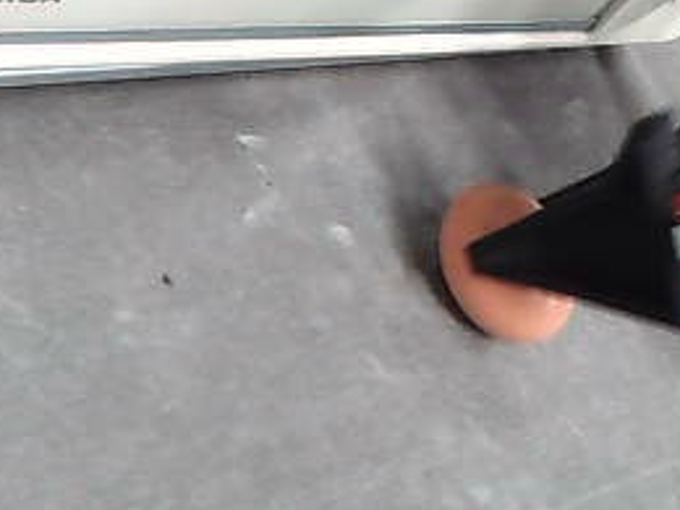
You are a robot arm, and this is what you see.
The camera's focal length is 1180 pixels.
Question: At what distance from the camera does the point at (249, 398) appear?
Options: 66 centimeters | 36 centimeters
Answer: 36 centimeters

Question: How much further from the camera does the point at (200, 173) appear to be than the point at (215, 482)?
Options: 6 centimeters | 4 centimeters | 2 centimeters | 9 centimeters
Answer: 6 centimeters

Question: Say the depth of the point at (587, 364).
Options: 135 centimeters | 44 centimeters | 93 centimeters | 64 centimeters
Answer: 44 centimeters

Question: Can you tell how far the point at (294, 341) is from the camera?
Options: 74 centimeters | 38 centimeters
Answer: 38 centimeters

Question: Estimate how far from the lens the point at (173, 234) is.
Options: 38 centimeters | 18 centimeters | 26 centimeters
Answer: 38 centimeters

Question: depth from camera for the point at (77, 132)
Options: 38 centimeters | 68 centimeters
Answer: 38 centimeters

